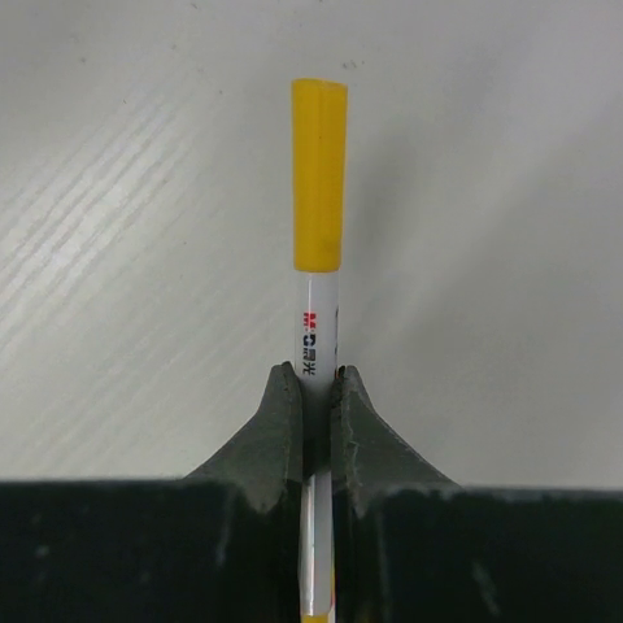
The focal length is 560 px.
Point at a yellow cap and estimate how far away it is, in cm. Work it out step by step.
Position in the image: (319, 96)
Endpoints: (319, 81), (319, 271)
Size in the image = 271 - 81 = 190 px
Real size ≈ 3.9 cm
Depth = focal length * real size / size in the image = 560 * 3.9 / 190 = 11.5 cm
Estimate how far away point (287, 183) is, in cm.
17.8
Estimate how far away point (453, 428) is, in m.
0.190
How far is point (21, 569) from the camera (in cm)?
3.1
